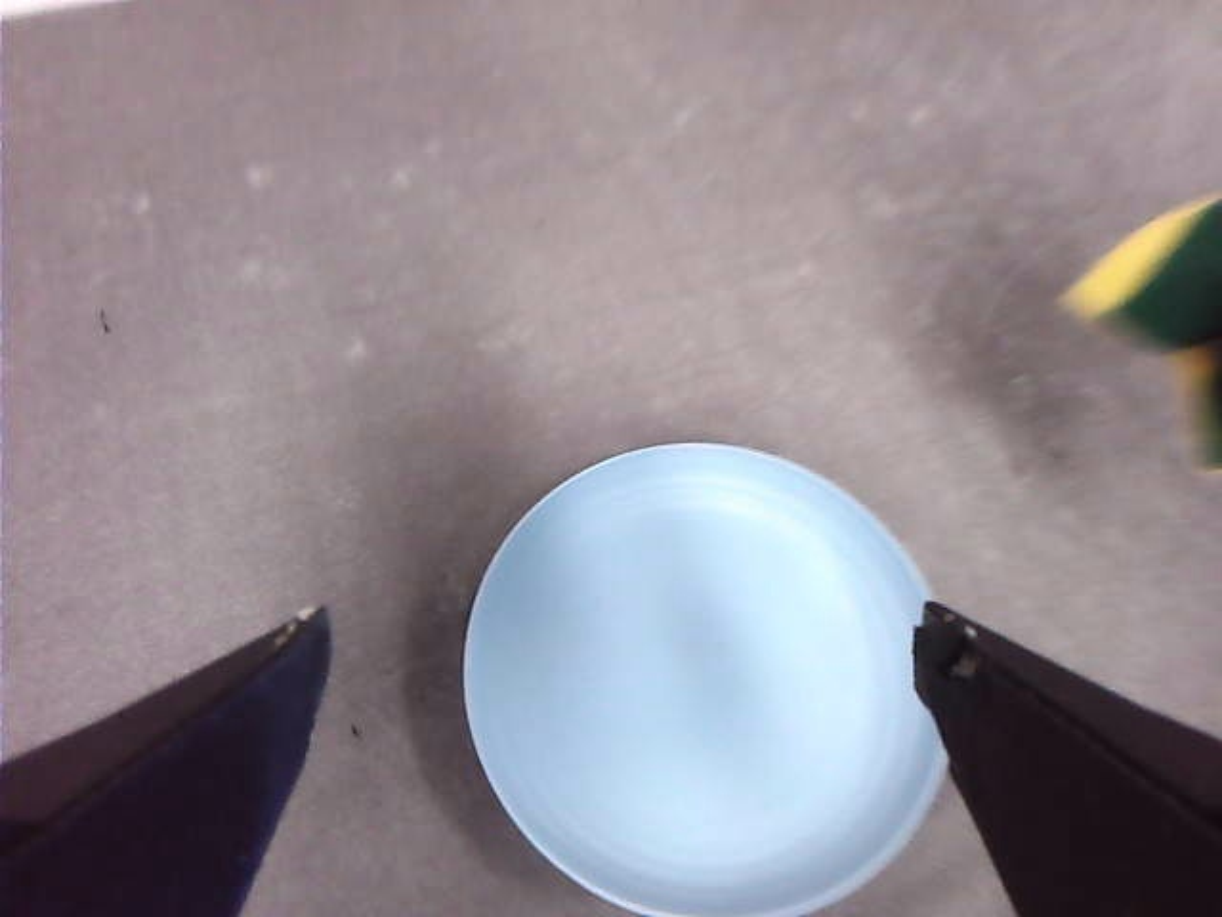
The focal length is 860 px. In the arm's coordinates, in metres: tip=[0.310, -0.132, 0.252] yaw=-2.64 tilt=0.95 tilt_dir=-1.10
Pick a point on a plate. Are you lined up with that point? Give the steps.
Plate: pixel (703, 681)
Spot straight below the gripper: (600, 875)
Error right in the image ≈ 0.044 m
Error up in the image ≈ 0.078 m
Image right, in the arm's axes = (cos(yaw), sin(yaw)) = (cos(-2.64), sin(-2.64)) = (-0.877, -0.481)
Image up, in the arm's axes = (-sin(yaw), cos(yaw)) = (0.481, -0.877)
Move = error right × image right + error up × image up = 0.044 × (-0.877, -0.481) + 0.078 × (0.481, -0.877) = (-0.001, -0.090) m
New position = tip + move = (0.310, -0.132) + (-0.001, -0.090) = (0.309, -0.222) m
Distance to move = √((-0.001)² + (-0.090)²) = 0.090 m
Lined up (within 0.02 m)? 0.090 ≥ 0.02, so no
